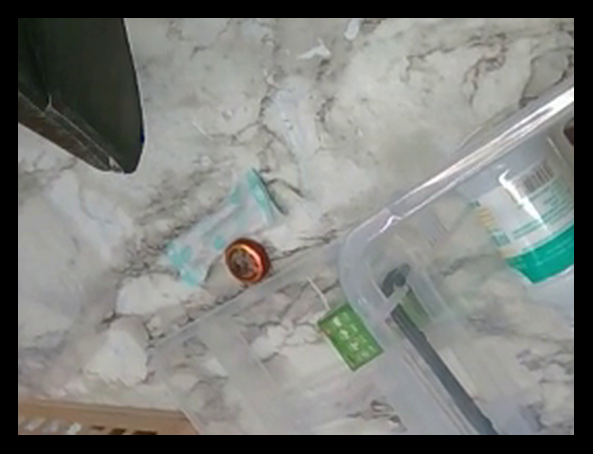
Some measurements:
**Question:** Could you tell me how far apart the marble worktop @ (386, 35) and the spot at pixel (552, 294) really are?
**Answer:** 14.0 centimeters

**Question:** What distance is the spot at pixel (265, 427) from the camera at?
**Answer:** 51.9 centimeters

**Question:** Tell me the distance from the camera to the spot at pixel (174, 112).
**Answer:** 45.5 centimeters

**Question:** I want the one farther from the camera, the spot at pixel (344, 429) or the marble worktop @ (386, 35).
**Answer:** the spot at pixel (344, 429)

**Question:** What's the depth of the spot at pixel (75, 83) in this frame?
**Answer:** 11.7 centimeters

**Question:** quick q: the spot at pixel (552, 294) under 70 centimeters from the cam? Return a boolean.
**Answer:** true

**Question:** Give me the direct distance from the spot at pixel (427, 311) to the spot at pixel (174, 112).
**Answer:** 17.6 centimeters

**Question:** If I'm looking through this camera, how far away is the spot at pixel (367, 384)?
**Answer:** 46.3 centimeters

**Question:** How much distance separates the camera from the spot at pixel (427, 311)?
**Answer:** 42.3 centimeters

